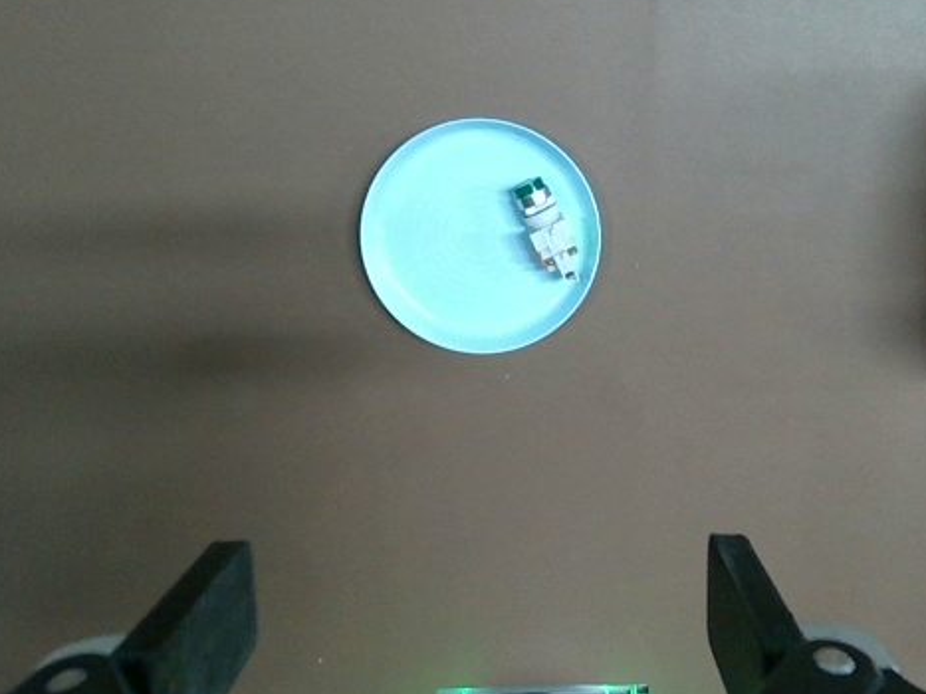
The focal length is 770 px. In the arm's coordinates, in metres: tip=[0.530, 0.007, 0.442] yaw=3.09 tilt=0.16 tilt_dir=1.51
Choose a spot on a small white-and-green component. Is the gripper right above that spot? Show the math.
Small white-and-green component: pixel (550, 232)
Going straight down, the gripper lands at: (520, 206)
Gap right in the image ≈ 0.022 m
Gap up in the image ≈ -0.019 m
Image right, in the arm's axes = (cos(yaw), sin(yaw)) = (cos(3.09), sin(3.09)) = (-0.999, 0.052)
Image up, in the arm's axes = (-sin(yaw), cos(yaw)) = (-0.052, -0.999)
Move = gap right × image right + gap up × image up = 0.022 × (-0.999, 0.052) + (-0.019) × (-0.052, -0.999) = (-0.021, 0.020) m
Goal = tip + move = (0.530, 0.007) + (-0.021, 0.020) = (0.509, 0.027) m
Distance to move = √((-0.021)² + 0.020²) = 0.029 m
Lined up (within 0.02 m)? 0.029 ≥ 0.02, so no
